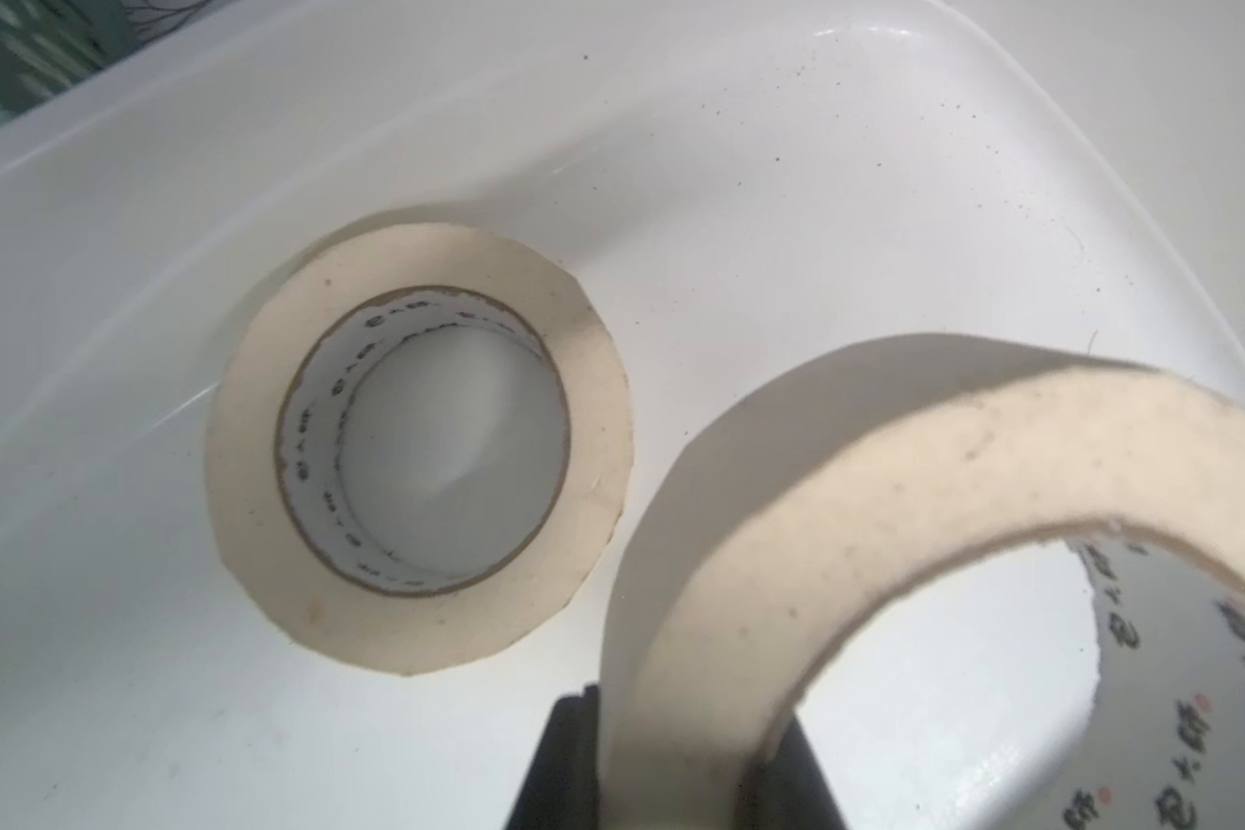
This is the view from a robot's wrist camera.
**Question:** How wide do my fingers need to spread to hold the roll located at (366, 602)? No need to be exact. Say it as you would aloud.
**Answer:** Eleven centimetres

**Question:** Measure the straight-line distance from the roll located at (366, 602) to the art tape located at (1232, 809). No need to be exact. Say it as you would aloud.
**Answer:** Eighteen centimetres

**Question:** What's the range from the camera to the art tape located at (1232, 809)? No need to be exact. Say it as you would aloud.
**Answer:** Ten centimetres

